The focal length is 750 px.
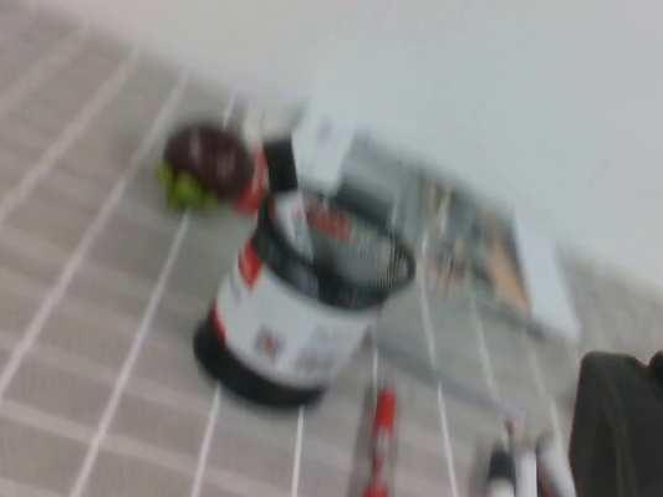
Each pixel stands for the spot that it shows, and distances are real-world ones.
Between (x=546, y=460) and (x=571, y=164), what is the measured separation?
37.4cm

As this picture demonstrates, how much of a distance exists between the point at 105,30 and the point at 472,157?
0.375 meters

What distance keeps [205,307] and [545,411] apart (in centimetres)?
25.1

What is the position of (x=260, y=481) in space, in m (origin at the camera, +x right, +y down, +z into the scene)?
(-0.034, 0.112, 0.363)

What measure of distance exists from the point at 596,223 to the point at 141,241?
509mm

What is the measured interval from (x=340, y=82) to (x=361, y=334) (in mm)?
397

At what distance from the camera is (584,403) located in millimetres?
114

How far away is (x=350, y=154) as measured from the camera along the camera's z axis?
70.3 centimetres

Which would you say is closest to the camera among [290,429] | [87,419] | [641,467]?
[641,467]

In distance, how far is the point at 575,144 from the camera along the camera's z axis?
74.5cm

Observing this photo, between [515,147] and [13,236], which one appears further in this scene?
[515,147]

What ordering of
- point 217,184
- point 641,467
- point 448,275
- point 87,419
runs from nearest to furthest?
point 641,467
point 87,419
point 217,184
point 448,275

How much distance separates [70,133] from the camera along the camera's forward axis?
54.5 cm

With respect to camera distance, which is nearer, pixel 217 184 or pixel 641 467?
pixel 641 467

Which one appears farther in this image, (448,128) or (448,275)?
(448,128)

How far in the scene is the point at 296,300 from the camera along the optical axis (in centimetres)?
36.5

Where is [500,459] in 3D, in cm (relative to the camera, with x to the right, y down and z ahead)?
(10.2, 12.8, 45.6)

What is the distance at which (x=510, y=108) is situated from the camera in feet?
2.397

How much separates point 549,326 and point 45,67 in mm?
450

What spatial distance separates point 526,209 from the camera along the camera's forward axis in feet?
2.585

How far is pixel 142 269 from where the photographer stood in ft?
1.491

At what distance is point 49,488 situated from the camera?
31.1cm

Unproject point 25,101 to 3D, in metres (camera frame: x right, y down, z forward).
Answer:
(-0.221, -0.107, 0.554)
